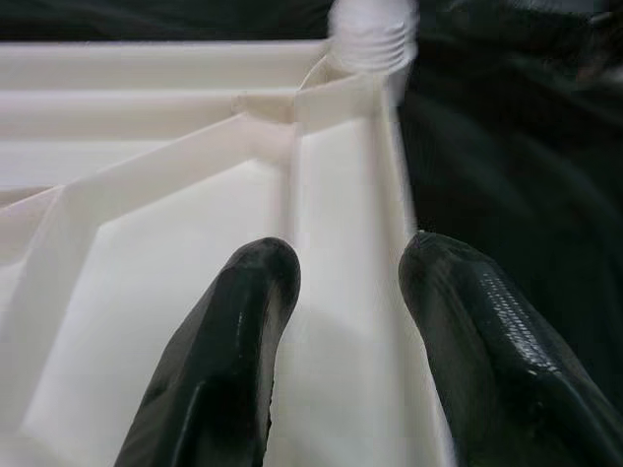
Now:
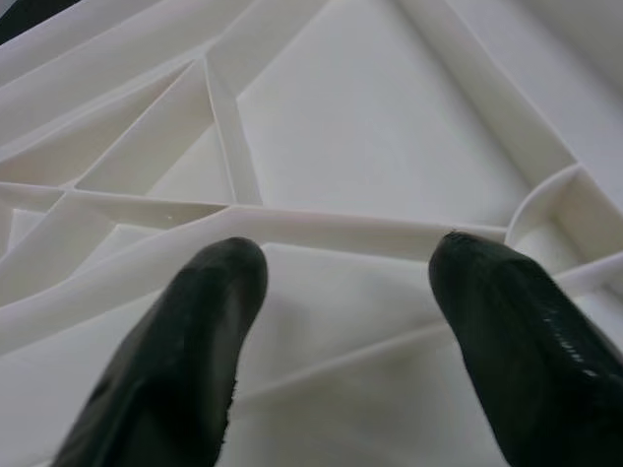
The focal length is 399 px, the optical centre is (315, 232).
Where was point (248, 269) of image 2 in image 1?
on the gripper
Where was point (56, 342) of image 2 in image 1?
out of view
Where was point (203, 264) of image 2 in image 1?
on the gripper
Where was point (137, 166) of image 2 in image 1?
out of view
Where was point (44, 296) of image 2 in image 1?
out of view
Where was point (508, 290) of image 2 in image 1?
on the gripper
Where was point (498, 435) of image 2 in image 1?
on the gripper
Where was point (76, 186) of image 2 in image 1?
out of view
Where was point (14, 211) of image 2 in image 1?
out of view
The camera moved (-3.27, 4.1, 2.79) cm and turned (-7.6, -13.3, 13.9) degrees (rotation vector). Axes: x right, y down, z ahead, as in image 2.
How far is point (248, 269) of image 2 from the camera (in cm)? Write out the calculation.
In image 1: it moves with the camera, so can't triangulate
Estimated depth: about 8.8 cm
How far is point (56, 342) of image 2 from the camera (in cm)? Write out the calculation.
In image 1: out of view, so can't triangulate
Estimated depth: about 15.8 cm
